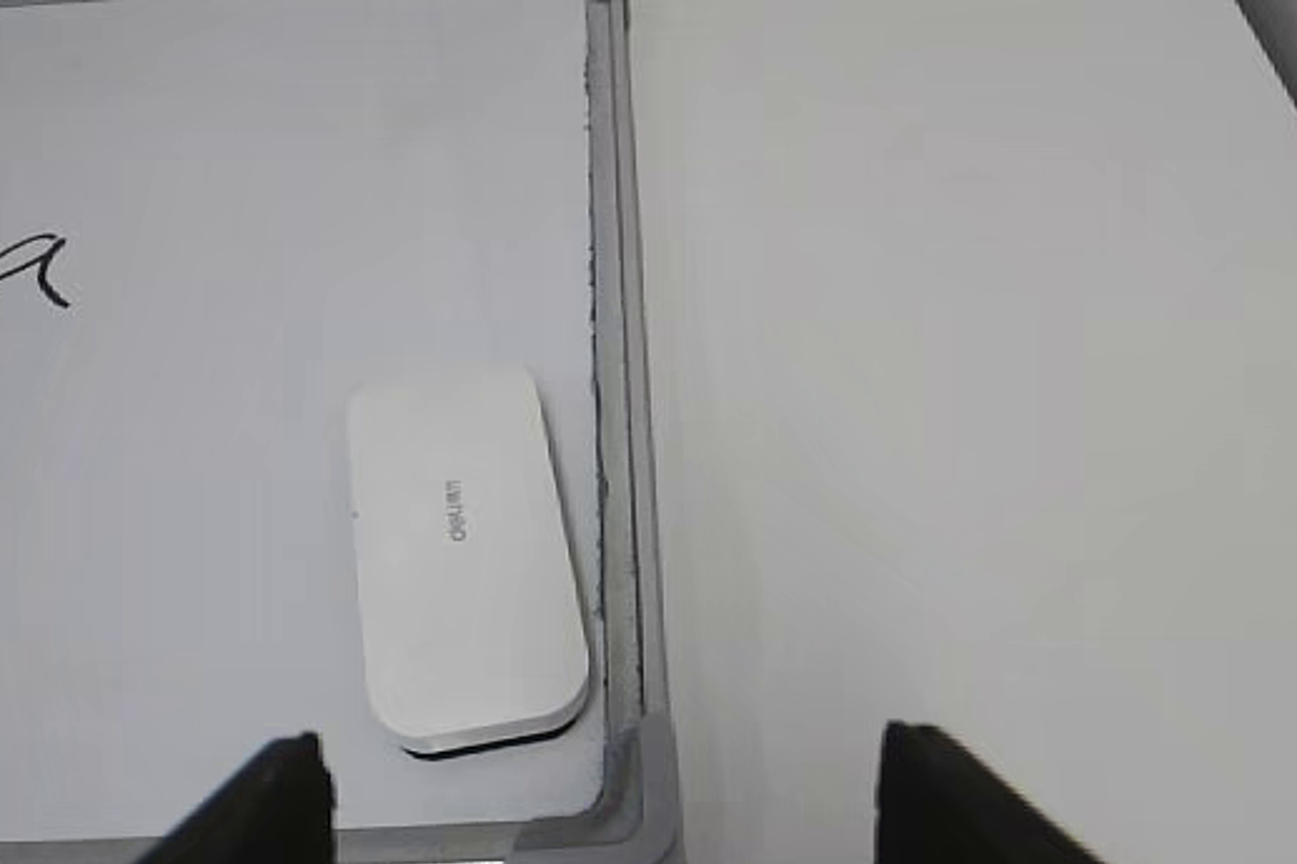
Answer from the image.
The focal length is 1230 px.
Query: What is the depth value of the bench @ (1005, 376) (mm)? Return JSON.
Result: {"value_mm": 419}
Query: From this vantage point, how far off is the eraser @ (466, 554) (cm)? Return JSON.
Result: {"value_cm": 37.2}
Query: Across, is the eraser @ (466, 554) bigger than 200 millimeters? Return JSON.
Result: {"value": false}
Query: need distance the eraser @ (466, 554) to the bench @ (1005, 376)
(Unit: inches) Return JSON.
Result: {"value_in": 7.6}
